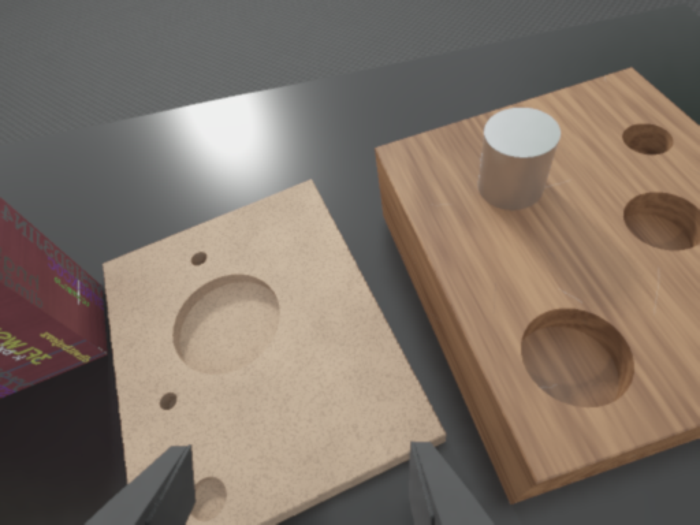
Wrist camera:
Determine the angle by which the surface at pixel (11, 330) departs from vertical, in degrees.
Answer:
0
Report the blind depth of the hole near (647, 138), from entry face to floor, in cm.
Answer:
1.3
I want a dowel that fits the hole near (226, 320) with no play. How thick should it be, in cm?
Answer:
4.9
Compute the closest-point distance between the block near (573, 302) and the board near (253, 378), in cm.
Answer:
1.3
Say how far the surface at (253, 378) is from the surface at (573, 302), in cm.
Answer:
12.2
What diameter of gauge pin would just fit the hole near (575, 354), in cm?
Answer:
3.1
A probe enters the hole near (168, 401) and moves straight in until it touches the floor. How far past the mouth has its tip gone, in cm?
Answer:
0.7
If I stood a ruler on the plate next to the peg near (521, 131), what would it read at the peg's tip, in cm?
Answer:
2.7
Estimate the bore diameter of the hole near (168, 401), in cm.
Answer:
0.7
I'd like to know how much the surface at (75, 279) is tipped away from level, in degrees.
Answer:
90
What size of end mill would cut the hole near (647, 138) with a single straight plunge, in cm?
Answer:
1.8
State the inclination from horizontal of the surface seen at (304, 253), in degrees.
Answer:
0
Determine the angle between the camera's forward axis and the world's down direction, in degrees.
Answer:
35
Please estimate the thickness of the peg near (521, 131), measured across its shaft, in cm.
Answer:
2.4
